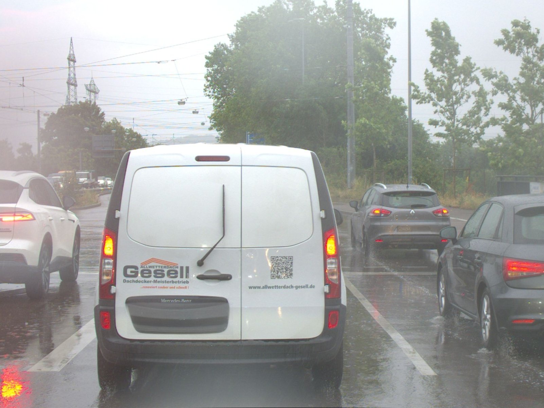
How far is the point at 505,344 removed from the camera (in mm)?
9713

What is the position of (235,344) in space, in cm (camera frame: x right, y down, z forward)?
(-24, 91, 758)

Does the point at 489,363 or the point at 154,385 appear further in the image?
the point at 489,363

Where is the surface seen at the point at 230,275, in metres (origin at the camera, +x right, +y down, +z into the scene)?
(-0.27, 0.47, 7.62)

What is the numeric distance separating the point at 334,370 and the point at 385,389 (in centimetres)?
35

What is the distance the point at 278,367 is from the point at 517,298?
2.99m

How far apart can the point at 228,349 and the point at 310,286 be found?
0.68 meters

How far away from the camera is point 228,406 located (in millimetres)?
7569

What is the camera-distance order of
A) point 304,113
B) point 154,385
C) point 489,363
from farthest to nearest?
point 304,113 → point 489,363 → point 154,385

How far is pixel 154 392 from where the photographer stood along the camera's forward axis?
7648 millimetres

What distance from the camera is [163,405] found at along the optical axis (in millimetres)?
7558

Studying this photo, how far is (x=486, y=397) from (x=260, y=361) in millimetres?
2766

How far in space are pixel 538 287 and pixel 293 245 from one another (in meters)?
2.96

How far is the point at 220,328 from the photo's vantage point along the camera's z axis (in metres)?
7.63

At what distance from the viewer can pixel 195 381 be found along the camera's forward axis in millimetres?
7622

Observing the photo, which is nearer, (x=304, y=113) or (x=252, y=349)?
(x=252, y=349)

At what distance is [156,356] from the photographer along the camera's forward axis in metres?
7.60

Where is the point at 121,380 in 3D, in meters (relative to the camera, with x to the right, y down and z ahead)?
(-0.98, 1.14, 7.58)

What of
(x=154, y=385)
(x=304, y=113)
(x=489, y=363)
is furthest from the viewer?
(x=304, y=113)

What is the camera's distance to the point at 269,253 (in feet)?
25.1

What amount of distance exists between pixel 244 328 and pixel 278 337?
228 mm

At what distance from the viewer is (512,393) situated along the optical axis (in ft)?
31.5

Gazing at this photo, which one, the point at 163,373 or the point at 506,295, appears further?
the point at 506,295
